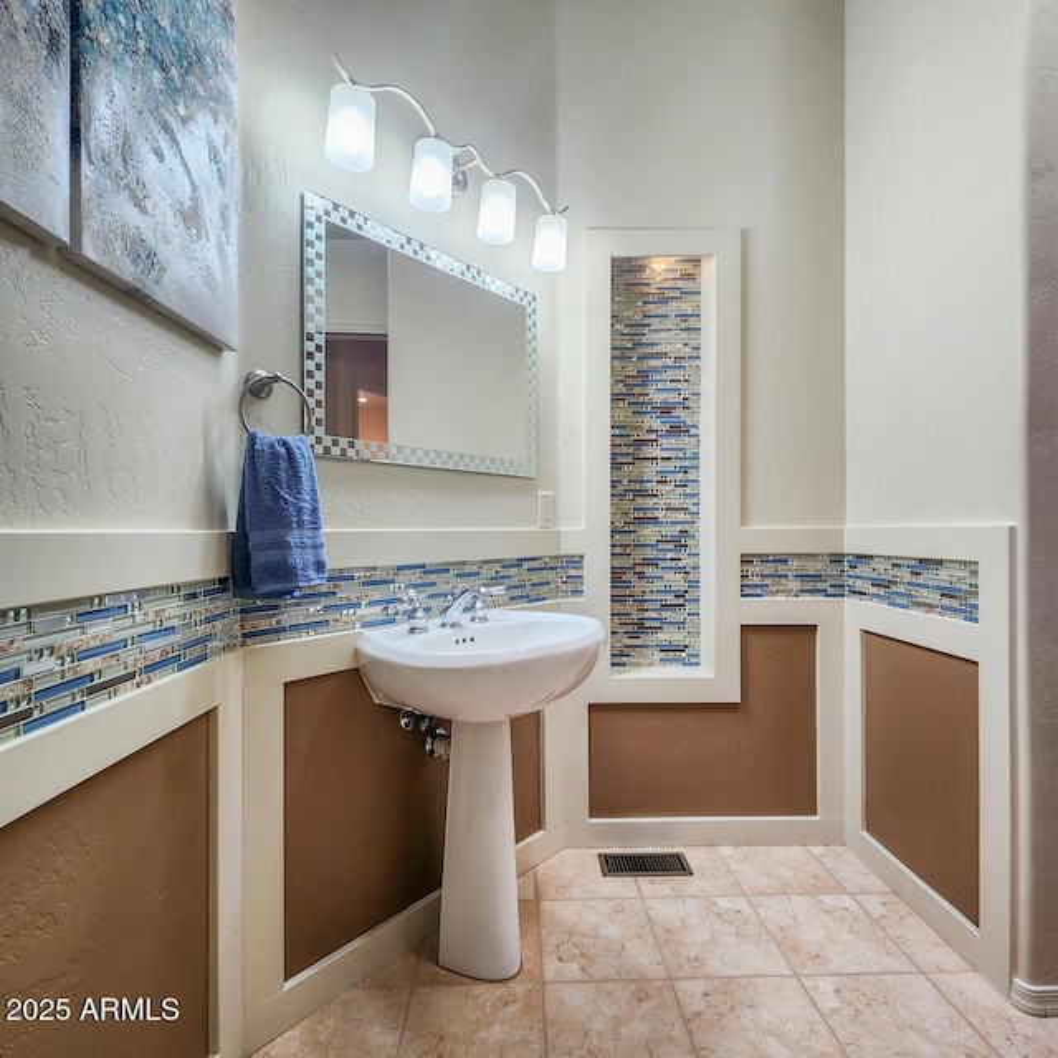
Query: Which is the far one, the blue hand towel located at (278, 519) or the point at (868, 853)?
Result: The point at (868, 853).
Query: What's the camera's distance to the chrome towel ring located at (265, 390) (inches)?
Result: Roughly 59 inches.
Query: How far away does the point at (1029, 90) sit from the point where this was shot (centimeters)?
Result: Roughly 154 centimeters.
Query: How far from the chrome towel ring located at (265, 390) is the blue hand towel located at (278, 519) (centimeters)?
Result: Roughly 30 centimeters.
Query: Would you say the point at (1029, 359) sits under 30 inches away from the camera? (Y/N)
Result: N.
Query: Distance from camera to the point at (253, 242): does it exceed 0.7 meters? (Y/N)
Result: Y.
